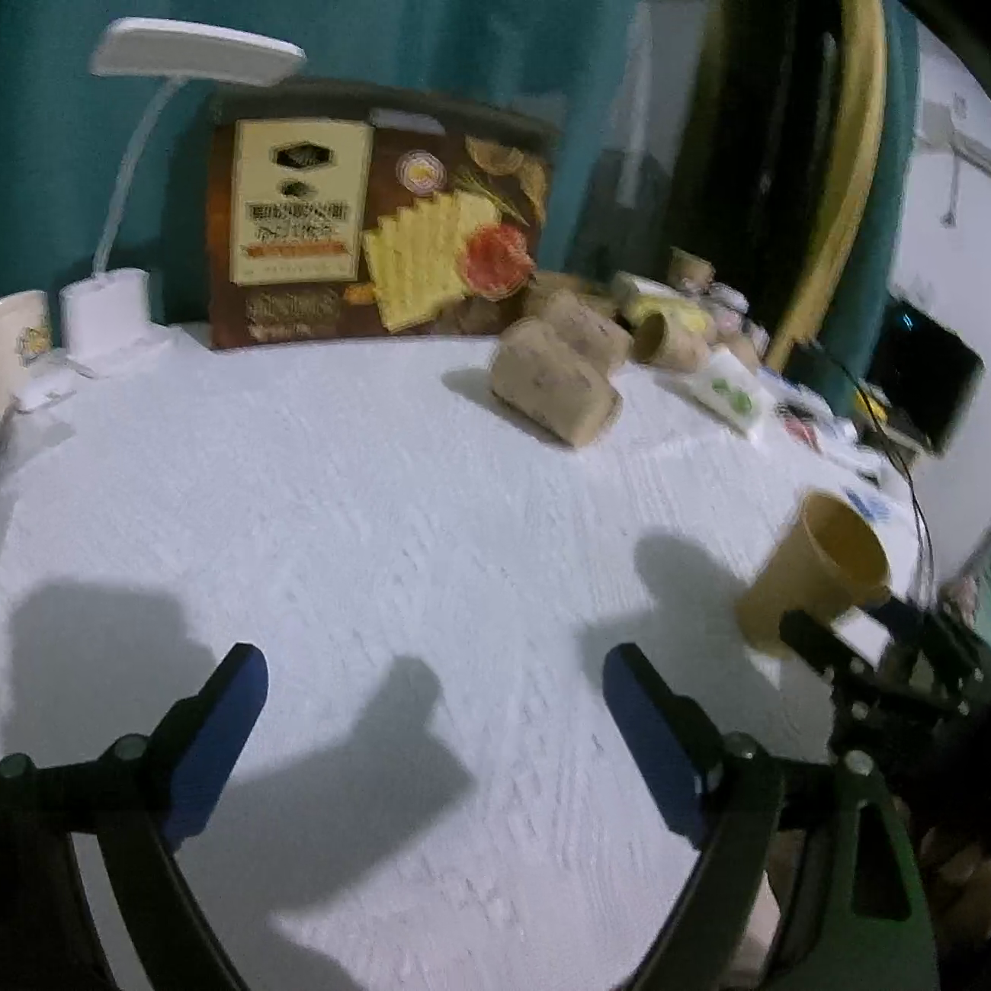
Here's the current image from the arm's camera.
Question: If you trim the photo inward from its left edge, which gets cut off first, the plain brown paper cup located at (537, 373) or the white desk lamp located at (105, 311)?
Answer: the white desk lamp

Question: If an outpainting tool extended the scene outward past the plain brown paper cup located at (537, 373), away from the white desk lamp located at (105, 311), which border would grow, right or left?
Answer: right

